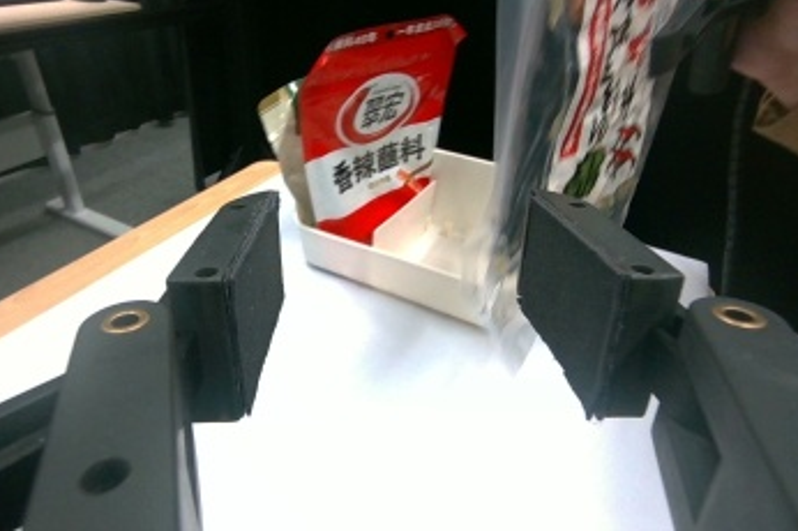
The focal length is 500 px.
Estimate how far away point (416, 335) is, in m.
0.418
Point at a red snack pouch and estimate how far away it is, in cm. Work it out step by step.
Position in the image: (372, 93)
Endpoints: (340, 234), (392, 24)
Apparent size = sqrt((392 - 340)^2 + (234 - 24)^2) = 216 px
True size ≈ 18.1 cm
Depth = focal length * true size / apparent size = 500 * 18.1 / 216 = 41.9 cm
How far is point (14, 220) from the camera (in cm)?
178.0
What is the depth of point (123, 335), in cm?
7.0
